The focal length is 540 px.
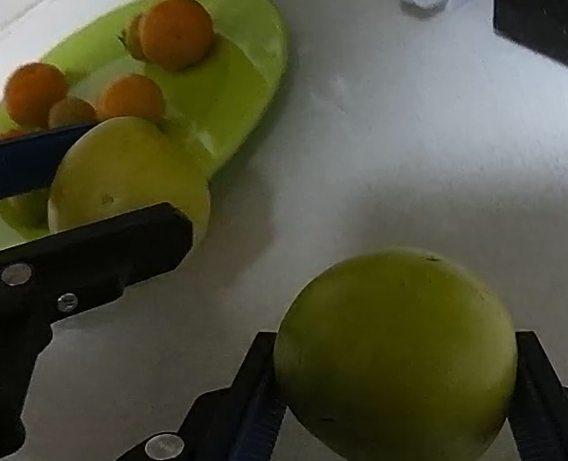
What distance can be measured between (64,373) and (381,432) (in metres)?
0.162

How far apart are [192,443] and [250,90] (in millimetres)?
184

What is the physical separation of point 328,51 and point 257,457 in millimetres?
224

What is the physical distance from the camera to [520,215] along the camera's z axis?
17.7 centimetres

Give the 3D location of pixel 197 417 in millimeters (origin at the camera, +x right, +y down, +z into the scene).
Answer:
(-17, 34, 93)

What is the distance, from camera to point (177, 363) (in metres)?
0.191

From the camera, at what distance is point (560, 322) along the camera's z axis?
0.493 ft

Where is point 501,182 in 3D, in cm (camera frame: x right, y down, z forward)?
(8.0, -1.8, 18.8)

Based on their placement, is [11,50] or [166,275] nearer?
[166,275]

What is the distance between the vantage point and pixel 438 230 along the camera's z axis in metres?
0.186

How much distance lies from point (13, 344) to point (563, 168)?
0.186 meters

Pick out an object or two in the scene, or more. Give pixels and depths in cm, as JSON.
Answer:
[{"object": "greener fruit", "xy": [396, 374], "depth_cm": 8.6}, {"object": "yellow-green fruit", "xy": [129, 185], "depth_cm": 14.3}]

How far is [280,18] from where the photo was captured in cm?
26.2

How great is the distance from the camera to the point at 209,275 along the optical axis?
209 mm

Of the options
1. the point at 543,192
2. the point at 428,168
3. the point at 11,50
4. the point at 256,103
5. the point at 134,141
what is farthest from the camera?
the point at 11,50

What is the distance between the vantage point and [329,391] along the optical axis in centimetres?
9.3

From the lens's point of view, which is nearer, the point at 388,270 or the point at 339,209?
the point at 388,270

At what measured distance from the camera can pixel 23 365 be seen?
95mm
